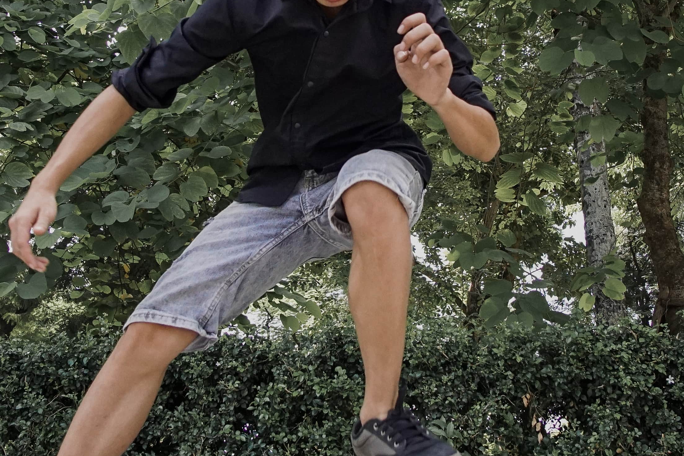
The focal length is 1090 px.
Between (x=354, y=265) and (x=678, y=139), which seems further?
(x=678, y=139)

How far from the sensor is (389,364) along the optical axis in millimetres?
3117

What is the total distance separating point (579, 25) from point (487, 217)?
8.92 metres

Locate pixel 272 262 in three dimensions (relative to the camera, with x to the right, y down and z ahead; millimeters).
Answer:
(-209, 104, 3322)

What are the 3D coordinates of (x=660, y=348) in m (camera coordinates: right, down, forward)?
(1.85, 0.70, 6.27)

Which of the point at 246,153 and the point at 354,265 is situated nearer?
the point at 354,265

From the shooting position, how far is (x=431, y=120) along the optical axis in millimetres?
7592

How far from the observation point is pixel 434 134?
7745mm

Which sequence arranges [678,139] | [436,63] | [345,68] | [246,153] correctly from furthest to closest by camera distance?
[678,139] → [246,153] → [345,68] → [436,63]

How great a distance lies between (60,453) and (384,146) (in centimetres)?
130

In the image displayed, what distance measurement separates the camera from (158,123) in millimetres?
6859

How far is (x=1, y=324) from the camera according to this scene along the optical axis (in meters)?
13.9

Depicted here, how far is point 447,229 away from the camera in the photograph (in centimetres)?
704

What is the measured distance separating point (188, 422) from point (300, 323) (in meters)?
2.38

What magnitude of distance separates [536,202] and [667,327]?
139 cm

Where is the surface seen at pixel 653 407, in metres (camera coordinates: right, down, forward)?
(1.79, 1.03, 6.21)

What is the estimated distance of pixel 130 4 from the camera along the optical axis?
21.1ft

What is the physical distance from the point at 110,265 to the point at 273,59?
6.53m

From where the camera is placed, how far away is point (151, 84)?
3.28 m

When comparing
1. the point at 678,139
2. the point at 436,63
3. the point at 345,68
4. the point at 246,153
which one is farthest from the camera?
the point at 678,139

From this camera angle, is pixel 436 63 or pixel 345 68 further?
pixel 345 68

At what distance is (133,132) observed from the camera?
6863mm

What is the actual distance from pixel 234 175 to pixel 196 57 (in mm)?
3732
